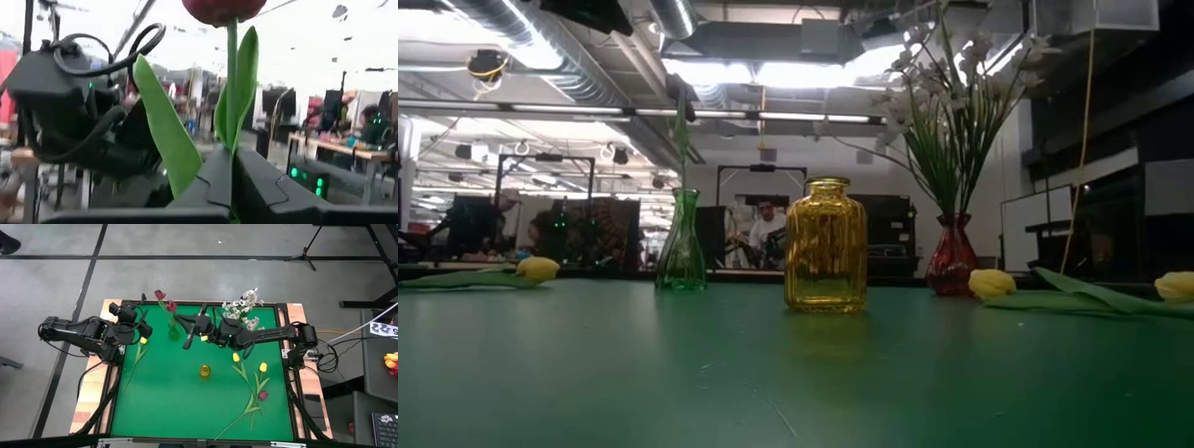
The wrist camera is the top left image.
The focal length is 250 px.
What is the depth value of the spot at pixel [264, 198]? A rough figure will do. Spell it out. Answer: Six centimetres
Can you tell how far the spot at pixel [84, 103] is from the camera? A rough figure will do. Spell it out. Answer: Twenty-three centimetres
The spot at pixel [380, 30] is how far from the spot at pixel [84, 103]? A rough figure will do. Spell it out. Answer: Four hundred sixty-one centimetres
I want to know how far the spot at pixel [2, 150] is from the camera. A rough figure will do. Spell it out. Answer: One hundred fifty-six centimetres
Figure out whether the spot at pixel [372, 190] or the spot at pixel [97, 140] is nearer the camera. Answer: The spot at pixel [97, 140]
Distance of the spot at pixel [380, 30] from the lens? A rough figure will do. Spell it out. Answer: Three hundred sixty-nine centimetres
